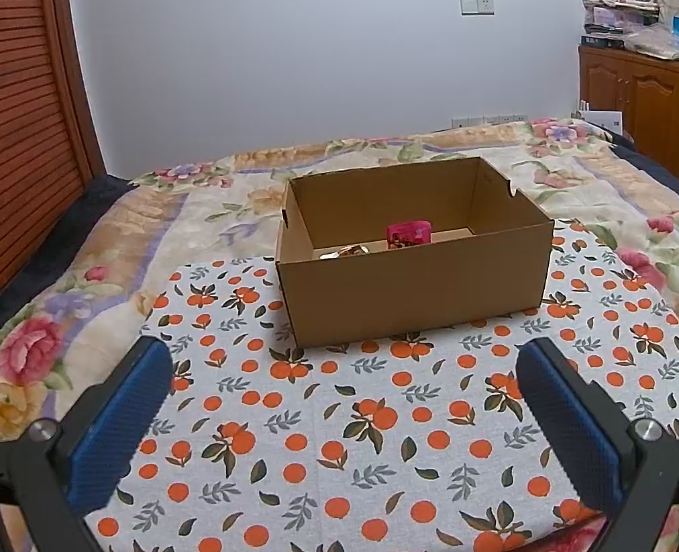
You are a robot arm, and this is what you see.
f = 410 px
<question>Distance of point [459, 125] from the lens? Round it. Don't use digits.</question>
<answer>One hundred eighty-nine centimetres.</answer>
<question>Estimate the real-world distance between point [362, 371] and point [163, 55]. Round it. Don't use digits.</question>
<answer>One hundred eighty-two centimetres.</answer>
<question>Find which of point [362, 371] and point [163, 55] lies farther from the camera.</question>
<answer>Point [163, 55].</answer>
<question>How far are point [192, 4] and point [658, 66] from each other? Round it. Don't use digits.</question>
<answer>Two hundred six centimetres.</answer>
